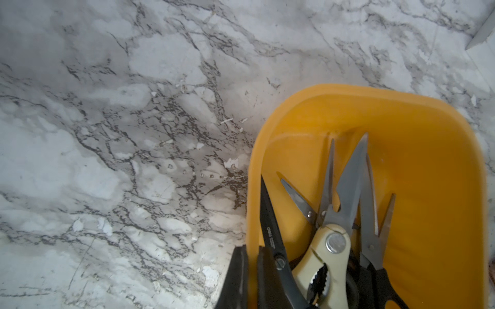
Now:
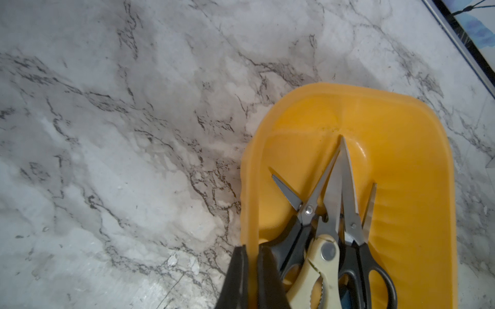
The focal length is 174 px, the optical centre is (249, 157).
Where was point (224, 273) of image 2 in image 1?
[144, 229]
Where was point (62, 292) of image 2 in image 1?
out of view
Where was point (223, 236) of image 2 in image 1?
[133, 191]
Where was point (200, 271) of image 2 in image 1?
[115, 232]
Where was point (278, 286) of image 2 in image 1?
on the gripper
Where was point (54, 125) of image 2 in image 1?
out of view
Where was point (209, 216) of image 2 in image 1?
[111, 172]
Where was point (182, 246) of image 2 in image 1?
[86, 210]
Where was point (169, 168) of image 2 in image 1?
[49, 130]
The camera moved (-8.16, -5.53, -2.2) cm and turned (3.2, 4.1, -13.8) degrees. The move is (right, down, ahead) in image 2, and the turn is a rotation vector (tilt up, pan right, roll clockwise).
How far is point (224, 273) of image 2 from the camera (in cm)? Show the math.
Match in image 1: (144, 229)
Lens distortion: small, but non-square pixels can throw off triangulation
Depth ≈ 14.9 cm
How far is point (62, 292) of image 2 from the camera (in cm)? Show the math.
Match in image 1: out of view, so can't triangulate
Depth ≈ 11.9 cm
